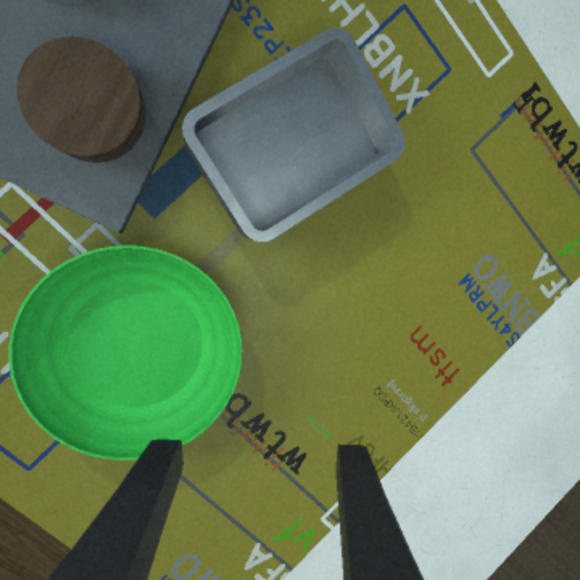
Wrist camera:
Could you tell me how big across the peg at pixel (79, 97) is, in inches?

1.7

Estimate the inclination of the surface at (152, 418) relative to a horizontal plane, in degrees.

33

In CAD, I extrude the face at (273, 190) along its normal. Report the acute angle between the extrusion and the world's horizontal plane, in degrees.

90

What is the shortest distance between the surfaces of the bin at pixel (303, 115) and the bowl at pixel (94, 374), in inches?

1.0

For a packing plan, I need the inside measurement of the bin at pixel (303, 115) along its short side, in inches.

2.1

